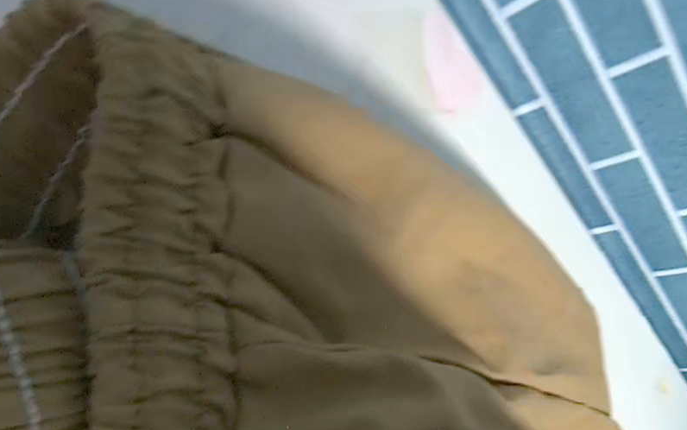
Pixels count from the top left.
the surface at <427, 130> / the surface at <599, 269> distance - 0.201 meters.
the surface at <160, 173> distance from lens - 0.172 meters.
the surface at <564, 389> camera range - 0.306 meters.
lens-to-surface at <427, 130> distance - 0.332 meters.
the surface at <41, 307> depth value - 0.153 meters.
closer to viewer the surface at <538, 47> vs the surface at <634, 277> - The surface at <538, 47>.
